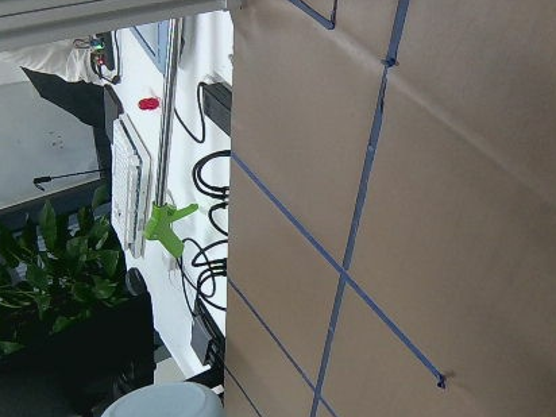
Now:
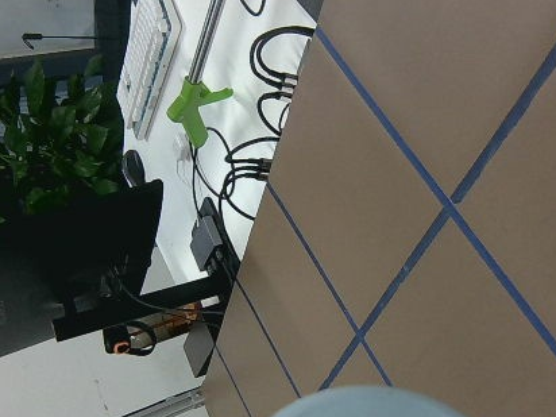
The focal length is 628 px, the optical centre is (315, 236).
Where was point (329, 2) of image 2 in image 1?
[235, 133]
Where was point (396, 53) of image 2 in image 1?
[282, 164]
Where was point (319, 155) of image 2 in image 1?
[255, 249]
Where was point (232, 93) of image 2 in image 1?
[198, 207]
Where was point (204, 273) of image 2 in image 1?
[207, 366]
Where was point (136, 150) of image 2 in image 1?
[137, 267]
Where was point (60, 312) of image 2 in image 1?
out of view
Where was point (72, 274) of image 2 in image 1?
[85, 387]
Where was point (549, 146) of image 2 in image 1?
[385, 218]
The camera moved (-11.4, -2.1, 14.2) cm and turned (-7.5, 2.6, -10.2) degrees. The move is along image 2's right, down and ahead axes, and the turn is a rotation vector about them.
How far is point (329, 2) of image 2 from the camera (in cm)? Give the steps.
In image 1: (235, 133)
Lens distortion: small
Corrected for the turn = (235, 133) rotated by (7.5, -2.6, 10.2) degrees = (231, 30)
Parallax in x = 231 - 329 = -98 px
Pixels from centre = 231 - 315 = -84 px
Depth = (focal length * move right - pixels from centre * move ahead) / parallax = (628 * (-11.4) - (-84) * 14.2) / (-98) = (-7159.2 - (-1192.8)) / (-98) = -5966.4 / (-98) = 60.9 cm
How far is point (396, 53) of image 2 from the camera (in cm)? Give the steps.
In image 1: (282, 164)
Lens distortion: small
Corrected for the turn = (282, 164) rotated by (7.5, -2.6, 10.2) degrees = (273, 72)
Parallax in x = 273 - 396 = -123 px
Pixels from centre = 273 - 315 = -42 px
Depth = (focal length * move right - pixels from centre * move ahead) / parallax = (628 * (-11.4) - (-42) * 14.2) / (-123) = (-7159.2 - (-596.4)) / (-123) = -6562.8 / (-123) = 53.4 cm
